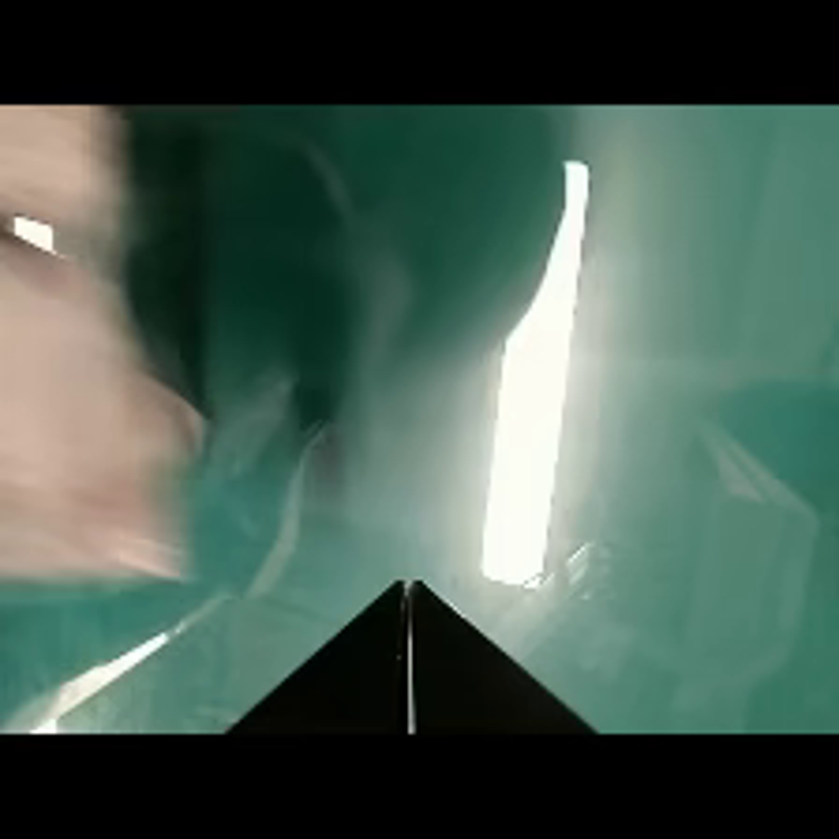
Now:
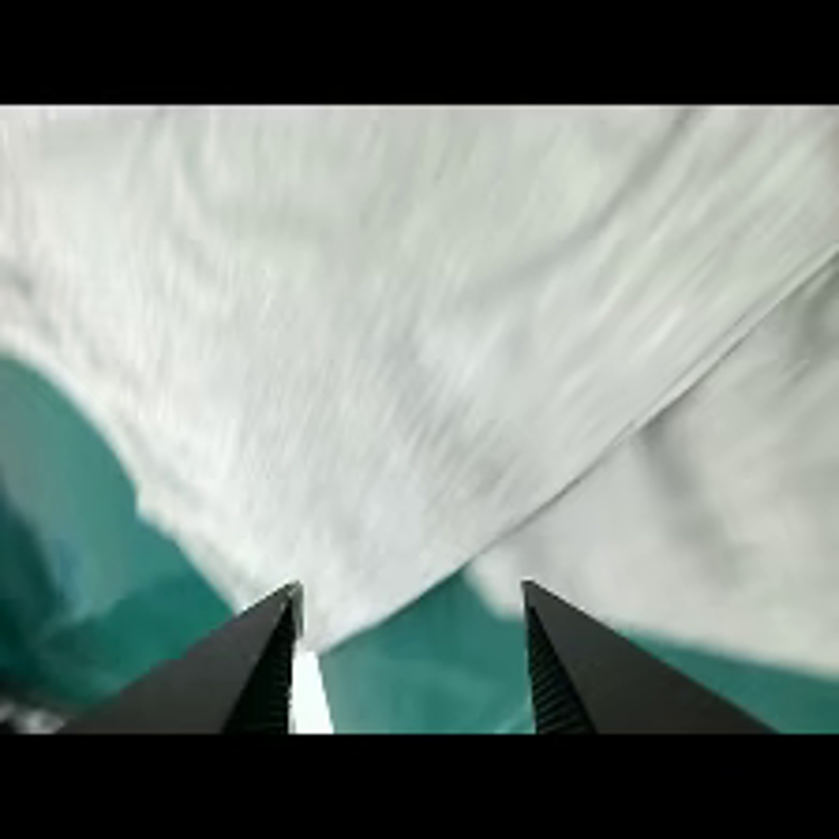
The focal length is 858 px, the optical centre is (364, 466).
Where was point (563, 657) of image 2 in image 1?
on the gripper
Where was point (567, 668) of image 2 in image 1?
on the gripper
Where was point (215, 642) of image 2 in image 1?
on the gripper
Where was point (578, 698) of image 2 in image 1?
on the gripper
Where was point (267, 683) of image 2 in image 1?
on the gripper
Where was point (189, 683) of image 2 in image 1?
on the gripper
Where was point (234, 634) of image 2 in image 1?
on the gripper
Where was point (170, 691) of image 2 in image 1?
on the gripper
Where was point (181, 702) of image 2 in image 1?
on the gripper
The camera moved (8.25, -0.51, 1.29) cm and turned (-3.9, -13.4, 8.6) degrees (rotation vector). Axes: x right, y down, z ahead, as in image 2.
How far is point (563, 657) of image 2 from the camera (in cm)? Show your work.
In image 1: it moves with the camera, so can't triangulate
Depth ≈ 15.8 cm
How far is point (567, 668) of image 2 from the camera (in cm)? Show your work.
In image 1: it moves with the camera, so can't triangulate
Depth ≈ 15.6 cm
